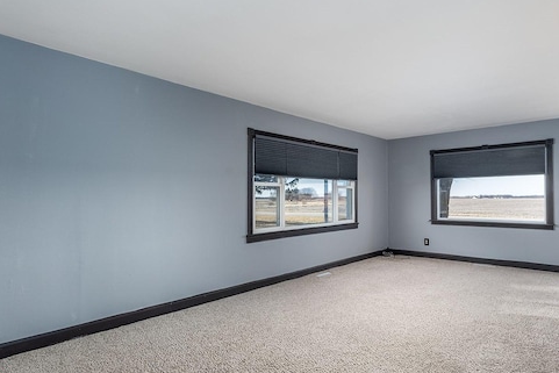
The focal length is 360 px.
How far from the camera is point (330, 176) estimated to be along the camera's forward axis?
565 centimetres

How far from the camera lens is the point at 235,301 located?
3939 mm

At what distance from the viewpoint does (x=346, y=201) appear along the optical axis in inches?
246

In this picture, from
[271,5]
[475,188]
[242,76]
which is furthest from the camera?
[475,188]

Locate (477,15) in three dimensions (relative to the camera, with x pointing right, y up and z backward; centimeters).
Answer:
(128, 110, -233)

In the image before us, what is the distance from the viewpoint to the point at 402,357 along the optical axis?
251 cm

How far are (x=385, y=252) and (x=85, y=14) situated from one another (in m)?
5.89

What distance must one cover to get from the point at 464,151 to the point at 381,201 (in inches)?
65.3

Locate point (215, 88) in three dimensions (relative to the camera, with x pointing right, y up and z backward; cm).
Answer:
(-68, 104, -394)

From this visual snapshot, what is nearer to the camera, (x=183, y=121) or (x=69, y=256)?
(x=69, y=256)

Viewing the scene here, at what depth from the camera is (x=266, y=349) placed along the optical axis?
2.68 metres

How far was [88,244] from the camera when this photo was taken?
310cm

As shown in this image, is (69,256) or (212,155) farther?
(212,155)

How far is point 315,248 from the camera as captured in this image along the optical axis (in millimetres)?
5357

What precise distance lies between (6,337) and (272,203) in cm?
300

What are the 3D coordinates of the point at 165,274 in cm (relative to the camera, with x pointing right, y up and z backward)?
(-111, -87, -359)

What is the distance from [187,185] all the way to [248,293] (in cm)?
147

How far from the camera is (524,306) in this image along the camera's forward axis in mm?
3603

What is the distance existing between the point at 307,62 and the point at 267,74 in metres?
0.47

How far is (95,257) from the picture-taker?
3.13 metres

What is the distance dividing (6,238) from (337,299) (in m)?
3.04

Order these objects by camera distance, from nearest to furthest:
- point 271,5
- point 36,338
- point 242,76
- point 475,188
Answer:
point 271,5, point 36,338, point 242,76, point 475,188

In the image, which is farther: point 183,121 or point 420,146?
point 420,146
